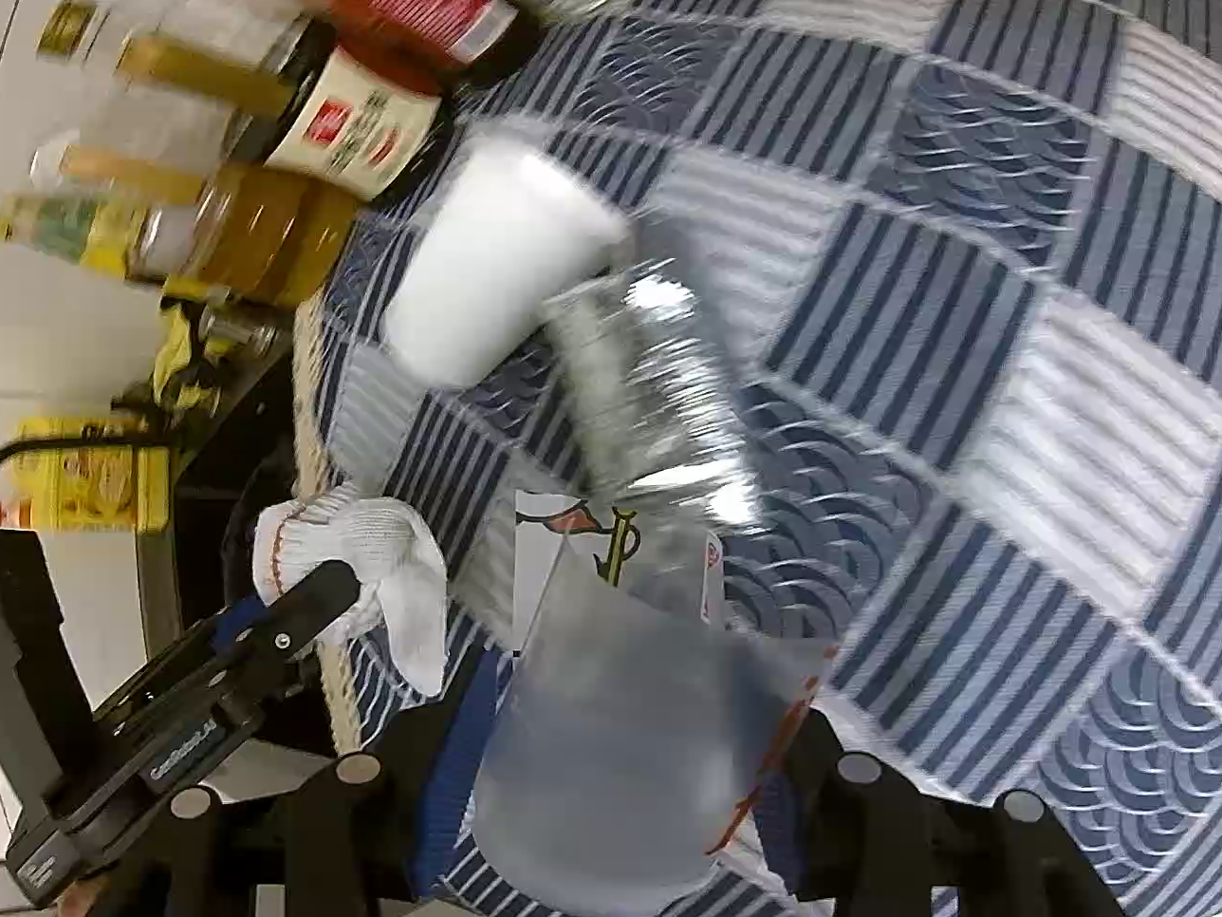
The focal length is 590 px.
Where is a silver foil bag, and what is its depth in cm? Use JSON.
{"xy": [639, 333], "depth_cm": 16.4}
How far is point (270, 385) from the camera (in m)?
0.428
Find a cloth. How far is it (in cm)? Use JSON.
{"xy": [381, 539], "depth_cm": 18.7}
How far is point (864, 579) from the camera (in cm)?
16.3
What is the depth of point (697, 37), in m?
0.191
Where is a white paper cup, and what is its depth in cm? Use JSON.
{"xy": [518, 231], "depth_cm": 17.2}
